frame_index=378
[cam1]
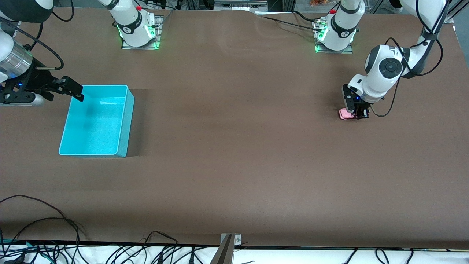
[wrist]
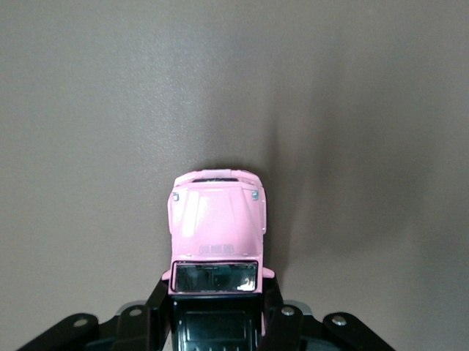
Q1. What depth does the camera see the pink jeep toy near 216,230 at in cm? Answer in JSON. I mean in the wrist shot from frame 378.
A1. {"answer_cm": 13.1}

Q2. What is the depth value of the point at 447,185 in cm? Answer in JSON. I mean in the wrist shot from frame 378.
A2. {"answer_cm": 16.7}

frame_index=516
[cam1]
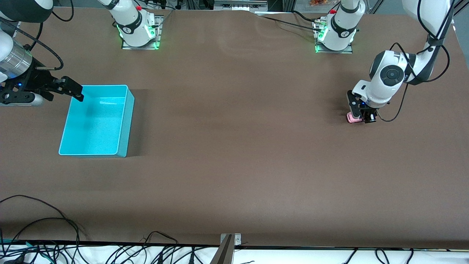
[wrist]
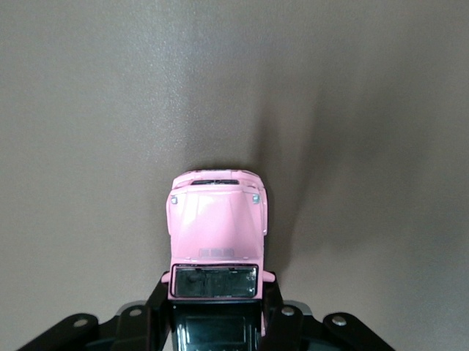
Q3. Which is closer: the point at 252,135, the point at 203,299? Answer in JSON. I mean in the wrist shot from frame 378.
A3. {"answer": "point at 203,299"}

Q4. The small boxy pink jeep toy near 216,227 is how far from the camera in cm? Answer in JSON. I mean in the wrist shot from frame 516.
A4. {"answer_cm": 12.9}

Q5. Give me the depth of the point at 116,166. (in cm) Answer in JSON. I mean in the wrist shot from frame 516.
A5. {"answer_cm": 16.4}

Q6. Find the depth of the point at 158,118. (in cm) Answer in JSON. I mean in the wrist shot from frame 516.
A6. {"answer_cm": 15.5}

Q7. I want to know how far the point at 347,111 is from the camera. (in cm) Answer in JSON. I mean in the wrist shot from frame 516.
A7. {"answer_cm": 15.1}

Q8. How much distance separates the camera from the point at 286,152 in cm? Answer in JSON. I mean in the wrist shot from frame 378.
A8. {"answer_cm": 16.6}

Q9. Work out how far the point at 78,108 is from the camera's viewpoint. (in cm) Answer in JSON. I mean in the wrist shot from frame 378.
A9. {"answer_cm": 16.5}

